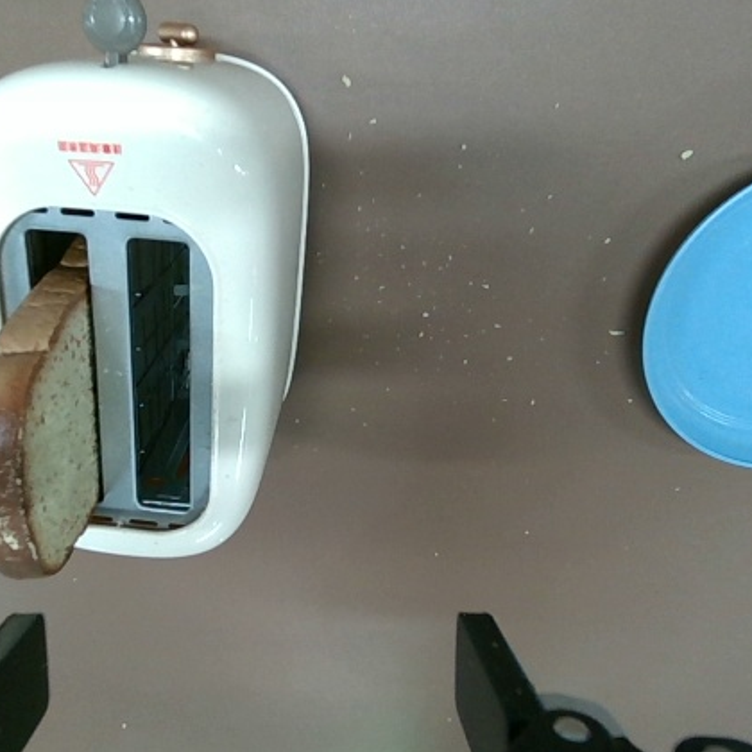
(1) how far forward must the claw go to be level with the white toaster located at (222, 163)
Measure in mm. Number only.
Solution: 102
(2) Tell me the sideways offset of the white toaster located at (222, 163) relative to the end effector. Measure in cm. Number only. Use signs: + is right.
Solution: -1.7
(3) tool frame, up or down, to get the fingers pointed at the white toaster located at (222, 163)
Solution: up
